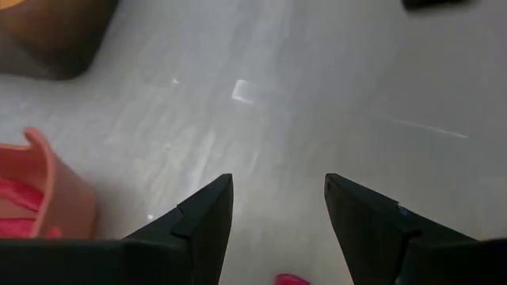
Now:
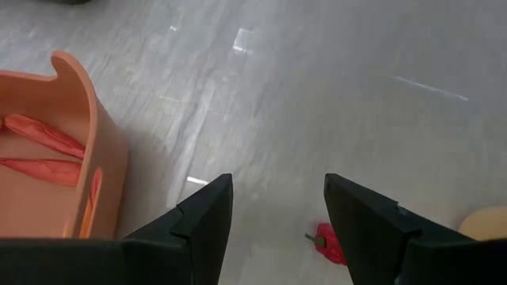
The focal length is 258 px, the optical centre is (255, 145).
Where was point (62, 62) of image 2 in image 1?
[31, 136]
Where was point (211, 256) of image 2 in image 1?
on the gripper
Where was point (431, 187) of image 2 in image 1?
hidden
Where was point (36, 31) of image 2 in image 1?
[27, 104]
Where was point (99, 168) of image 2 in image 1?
[57, 224]
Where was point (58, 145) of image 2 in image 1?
[33, 202]
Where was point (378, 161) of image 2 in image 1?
hidden
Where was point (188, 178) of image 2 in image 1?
hidden
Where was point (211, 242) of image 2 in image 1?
on the gripper
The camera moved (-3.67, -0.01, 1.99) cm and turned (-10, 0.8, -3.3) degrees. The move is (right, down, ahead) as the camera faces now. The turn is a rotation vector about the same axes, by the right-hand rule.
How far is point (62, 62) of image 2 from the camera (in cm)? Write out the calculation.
Match in image 1: (31, 136)
Lens distortion: small
Corrected for the turn = (31, 136) rotated by (10, -0.8, 3.3) degrees = (21, 76)
Parallax in x = 21 - 62 = -41 px
Pixels from centre = 21 - 255 = -234 px
Depth = (focal length * move right - pixels from centre * move ahead) / parallax = (258 * (-3.67) - (-234) * 1.99) / (-41) = (-946.86 - (-465.66)) / (-41) = -481.2 / (-41) = 11.7 cm
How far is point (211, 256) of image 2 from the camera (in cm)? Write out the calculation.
Match in image 1: it moves with the camera, so can't triangulate
Depth by eye ~ 7.5 cm
